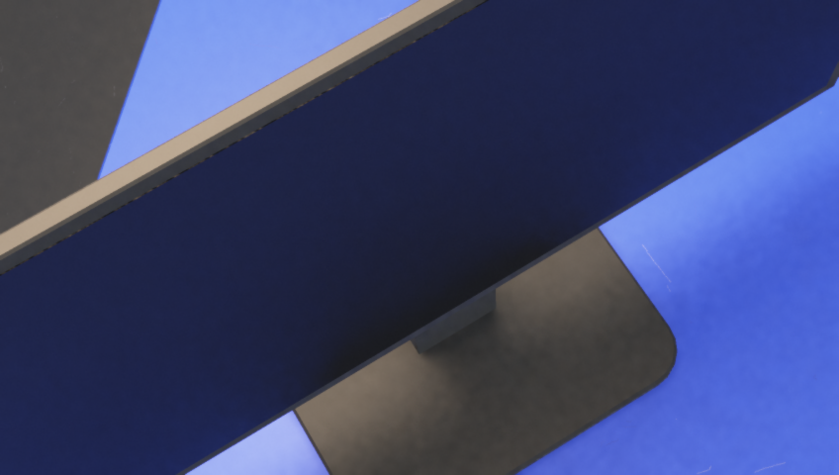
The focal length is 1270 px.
Which one is deeper in the image, the spot at pixel column 609, row 350 or the spot at pixel column 519, row 96?
The spot at pixel column 609, row 350.
In this picture, how far from the camera is the spot at pixel column 324, row 62?
Approximately 16.2 in.
Please report the distance between the lens and the spot at pixel column 261, row 401.
Approximately 25.5 in.
